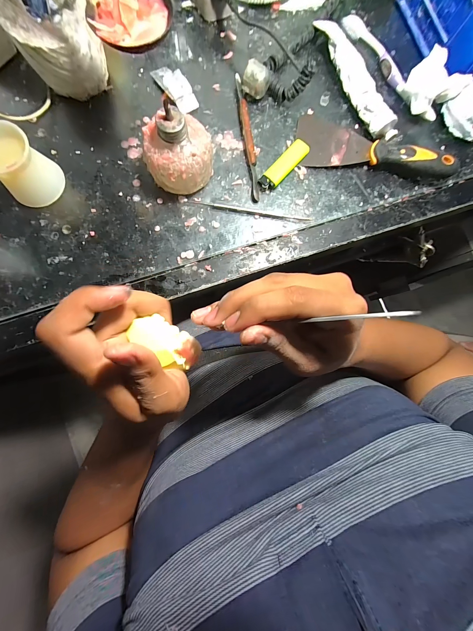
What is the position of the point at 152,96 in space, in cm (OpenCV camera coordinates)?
(-10.9, -28.4, 31.3)

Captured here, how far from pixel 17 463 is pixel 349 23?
44.84 inches

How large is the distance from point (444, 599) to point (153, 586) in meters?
0.18

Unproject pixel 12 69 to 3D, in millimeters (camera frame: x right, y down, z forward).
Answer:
(-279, -307, 300)

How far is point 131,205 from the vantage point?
0.29 m

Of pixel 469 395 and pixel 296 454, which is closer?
pixel 296 454

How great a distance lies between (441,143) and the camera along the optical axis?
333mm

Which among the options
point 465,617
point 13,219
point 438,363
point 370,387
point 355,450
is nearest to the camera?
point 465,617

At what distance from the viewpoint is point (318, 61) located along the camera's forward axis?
331mm

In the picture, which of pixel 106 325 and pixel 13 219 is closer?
pixel 106 325

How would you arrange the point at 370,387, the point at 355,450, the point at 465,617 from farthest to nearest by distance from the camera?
the point at 370,387, the point at 355,450, the point at 465,617

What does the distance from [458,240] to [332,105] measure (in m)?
0.42

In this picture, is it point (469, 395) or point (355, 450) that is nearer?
point (355, 450)

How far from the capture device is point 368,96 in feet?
1.01

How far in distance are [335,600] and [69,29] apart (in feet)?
1.67

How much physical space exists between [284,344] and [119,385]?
0.11 metres

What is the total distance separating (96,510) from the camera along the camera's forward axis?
0.27 metres

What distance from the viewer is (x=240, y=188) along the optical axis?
30.8cm

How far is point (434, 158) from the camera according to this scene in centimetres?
30.0

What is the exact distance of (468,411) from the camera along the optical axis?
24.7 cm

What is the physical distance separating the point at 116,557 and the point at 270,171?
463 millimetres

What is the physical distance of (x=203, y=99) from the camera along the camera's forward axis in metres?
0.32

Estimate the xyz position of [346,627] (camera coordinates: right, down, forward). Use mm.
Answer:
(58, 165, 128)
